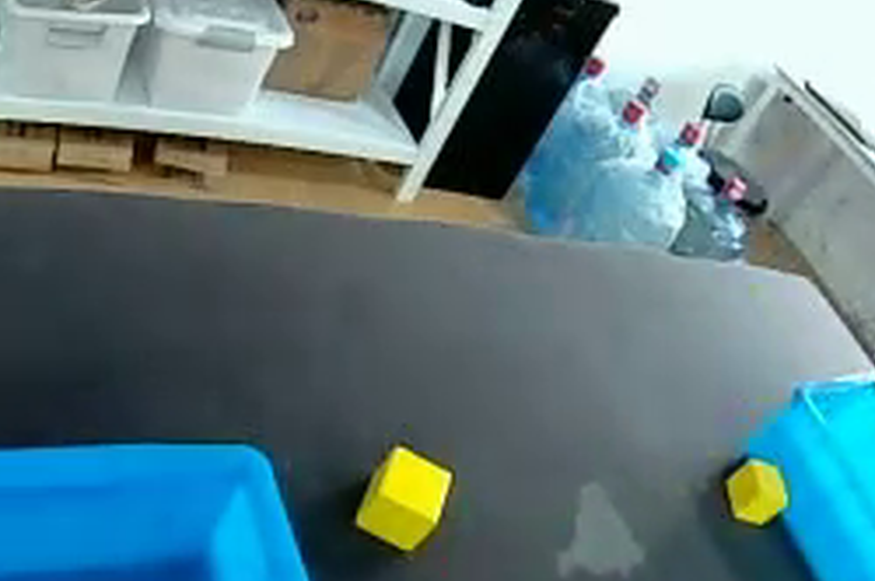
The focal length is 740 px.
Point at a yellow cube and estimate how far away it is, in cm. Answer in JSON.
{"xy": [404, 505], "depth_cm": 31.7}
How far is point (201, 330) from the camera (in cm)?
37.5
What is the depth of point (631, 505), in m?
0.41
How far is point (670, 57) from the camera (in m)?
2.39
